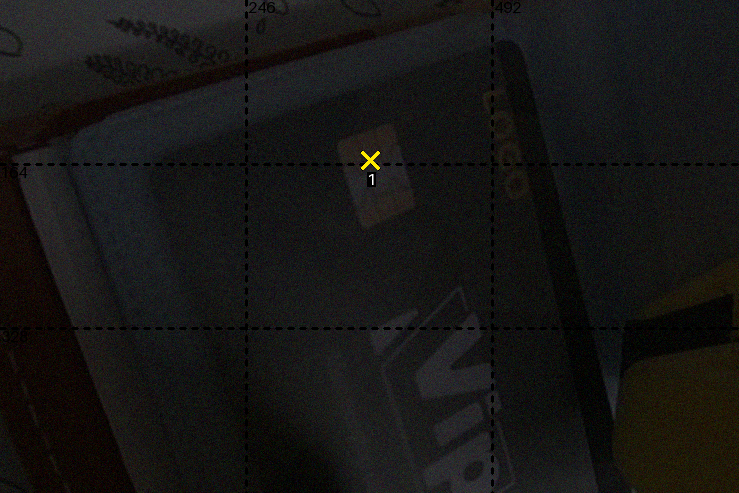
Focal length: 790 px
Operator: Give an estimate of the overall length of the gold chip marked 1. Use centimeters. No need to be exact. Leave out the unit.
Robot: 1
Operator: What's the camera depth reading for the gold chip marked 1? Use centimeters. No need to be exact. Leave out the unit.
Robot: 10
